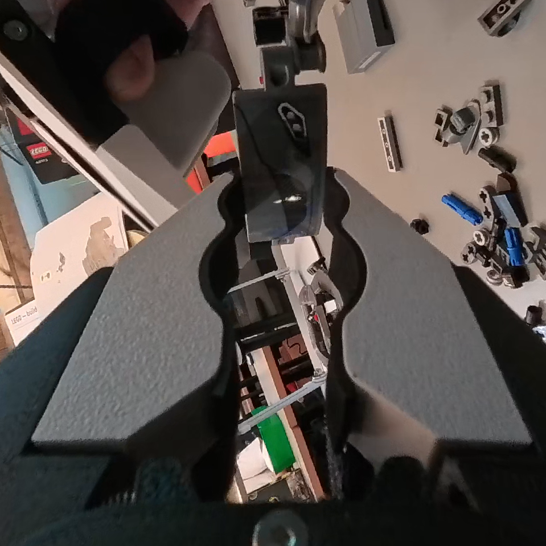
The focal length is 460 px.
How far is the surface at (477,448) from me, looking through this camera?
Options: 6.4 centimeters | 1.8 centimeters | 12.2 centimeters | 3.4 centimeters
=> 6.4 centimeters
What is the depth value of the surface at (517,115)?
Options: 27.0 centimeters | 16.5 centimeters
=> 16.5 centimeters
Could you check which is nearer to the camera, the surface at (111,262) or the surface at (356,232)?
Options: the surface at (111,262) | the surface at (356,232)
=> the surface at (356,232)
